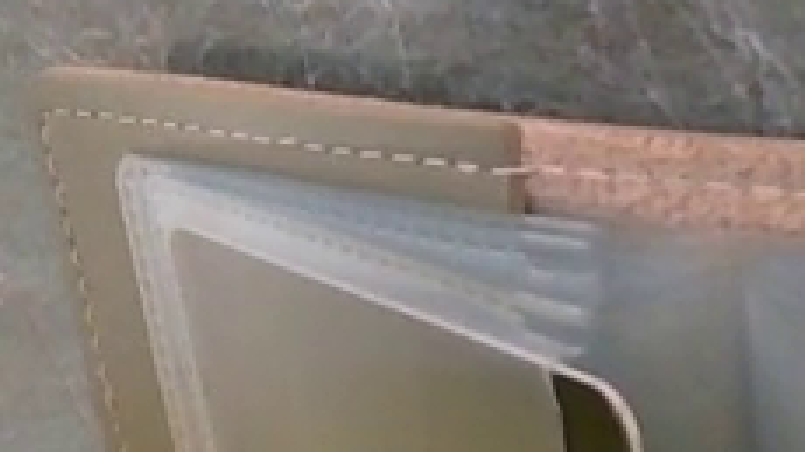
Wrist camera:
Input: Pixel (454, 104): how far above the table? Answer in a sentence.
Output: Pixel (454, 104) is 0.0 cm above the table.
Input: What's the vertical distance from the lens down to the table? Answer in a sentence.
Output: The lens's height over the table is 6.8 cm.
